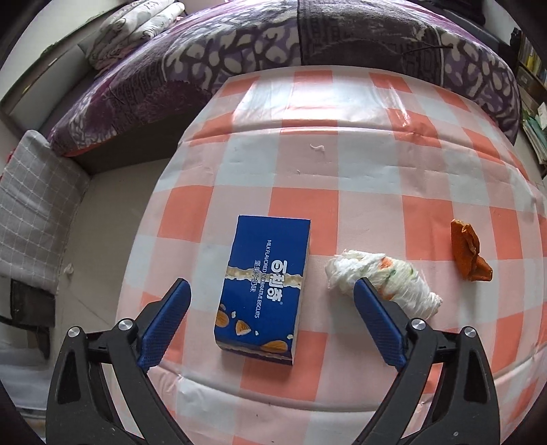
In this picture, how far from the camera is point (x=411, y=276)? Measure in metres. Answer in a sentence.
Point (x=411, y=276) lies at roughly 0.108 meters from the camera.

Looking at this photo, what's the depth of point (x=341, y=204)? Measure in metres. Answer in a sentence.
From the look of it, point (x=341, y=204) is 0.163 meters from the camera.

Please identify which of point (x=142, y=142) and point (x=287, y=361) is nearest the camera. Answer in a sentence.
Checking point (x=142, y=142) against point (x=287, y=361), the one with less depth is point (x=287, y=361).

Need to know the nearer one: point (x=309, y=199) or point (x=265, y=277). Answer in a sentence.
Of the two, point (x=309, y=199) and point (x=265, y=277), the one nearest the camera is point (x=265, y=277).

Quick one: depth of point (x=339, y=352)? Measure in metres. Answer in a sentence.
The distance from the camera to point (x=339, y=352) is 0.122 meters.

